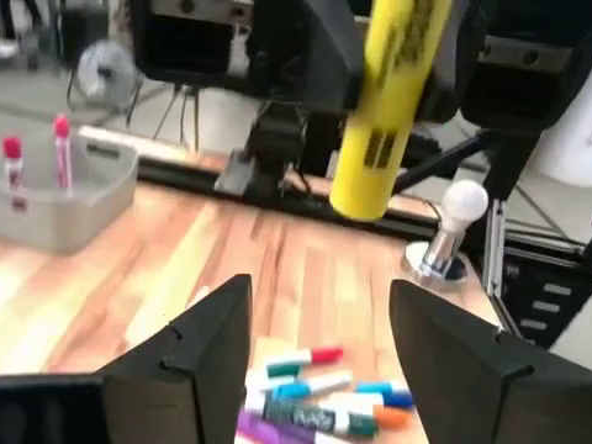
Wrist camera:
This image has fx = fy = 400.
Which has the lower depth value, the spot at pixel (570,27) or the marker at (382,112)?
marker at (382,112)

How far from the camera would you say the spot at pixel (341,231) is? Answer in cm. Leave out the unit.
66.6

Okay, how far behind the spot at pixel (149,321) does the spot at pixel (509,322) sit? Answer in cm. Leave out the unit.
12.4

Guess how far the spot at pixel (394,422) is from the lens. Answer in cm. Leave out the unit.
36.5

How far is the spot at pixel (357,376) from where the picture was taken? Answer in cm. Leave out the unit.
41.2

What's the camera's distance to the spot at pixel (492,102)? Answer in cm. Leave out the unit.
18.0

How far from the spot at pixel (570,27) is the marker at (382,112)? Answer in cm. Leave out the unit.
11.4

